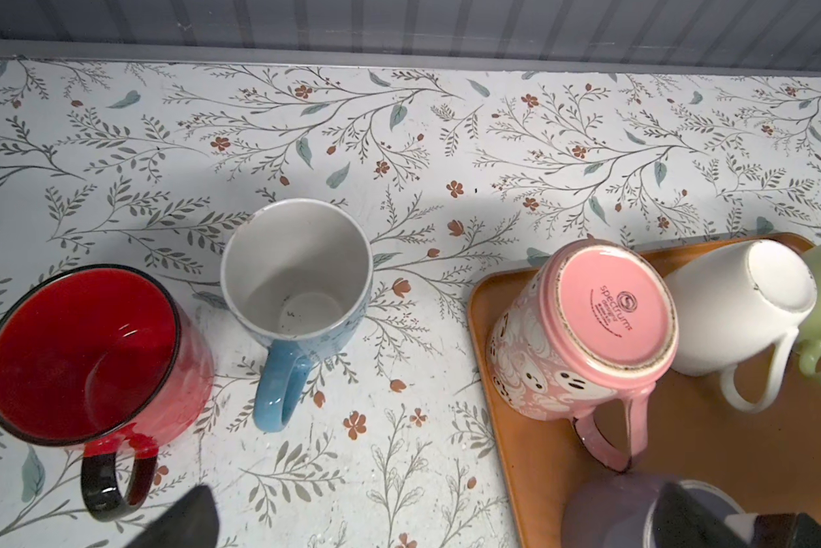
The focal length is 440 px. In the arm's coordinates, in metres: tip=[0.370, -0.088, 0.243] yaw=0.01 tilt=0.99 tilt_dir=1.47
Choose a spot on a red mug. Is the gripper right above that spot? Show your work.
Red mug: at (96, 362)
Spot straight below the gripper: (379, 514)
Offset right in the picture: about -0.192 m
Offset up in the picture: about 0.083 m
Picture right, in the arm's axes = (cos(yaw), sin(yaw)) = (cos(0.01), sin(0.01)) = (1.000, 0.010)
Picture up, in the arm's axes = (-sin(yaw), cos(yaw)) = (-0.010, 1.000)
Move = offset right * picture right + offset up * picture up = -0.192 * (1.000, 0.010) + 0.083 * (-0.010, 1.000) = (-0.193, 0.081) m
Goal = tip + move = (0.370, -0.088) + (-0.193, 0.081) = (0.177, -0.007) m
Distance to move = sqrt((-0.193)^2 + 0.081^2) = 0.209 m
Lined up (within 0.02 m)? 0.209 >= 0.02, so no
